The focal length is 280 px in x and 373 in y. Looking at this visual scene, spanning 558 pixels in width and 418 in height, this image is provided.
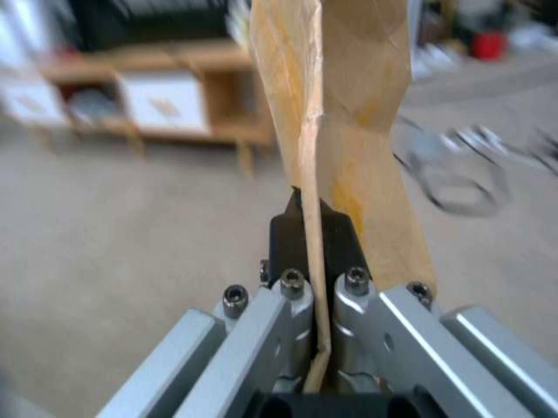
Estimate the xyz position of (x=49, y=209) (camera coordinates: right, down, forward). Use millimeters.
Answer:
(-1055, 1, 1271)

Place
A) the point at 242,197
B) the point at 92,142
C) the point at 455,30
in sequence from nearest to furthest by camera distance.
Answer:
1. the point at 242,197
2. the point at 92,142
3. the point at 455,30

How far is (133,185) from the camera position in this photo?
1.351 metres

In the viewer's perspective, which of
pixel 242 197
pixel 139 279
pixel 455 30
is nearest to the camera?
pixel 139 279

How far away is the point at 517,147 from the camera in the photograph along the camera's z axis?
120.4 cm

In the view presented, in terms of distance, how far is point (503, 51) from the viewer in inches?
90.87

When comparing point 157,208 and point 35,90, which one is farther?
point 35,90

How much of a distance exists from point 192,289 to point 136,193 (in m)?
0.660

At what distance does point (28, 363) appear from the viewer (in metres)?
0.694

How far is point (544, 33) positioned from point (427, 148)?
1.920 metres

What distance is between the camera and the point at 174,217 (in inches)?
43.52

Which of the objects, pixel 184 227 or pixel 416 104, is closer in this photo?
pixel 184 227

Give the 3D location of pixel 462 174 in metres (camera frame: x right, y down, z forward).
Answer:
(0.707, -0.101, 1.100)

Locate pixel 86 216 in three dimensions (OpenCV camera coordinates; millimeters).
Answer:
(-829, 25, 1191)

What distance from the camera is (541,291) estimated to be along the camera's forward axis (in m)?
0.692

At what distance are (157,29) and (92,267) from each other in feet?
3.347

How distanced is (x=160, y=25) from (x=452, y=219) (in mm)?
1507

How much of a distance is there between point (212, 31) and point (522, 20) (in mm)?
2854

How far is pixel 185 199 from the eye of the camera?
120.1cm

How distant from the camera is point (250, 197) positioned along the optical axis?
1161 mm

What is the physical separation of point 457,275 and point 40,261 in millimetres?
1350

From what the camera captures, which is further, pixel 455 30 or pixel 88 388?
pixel 455 30
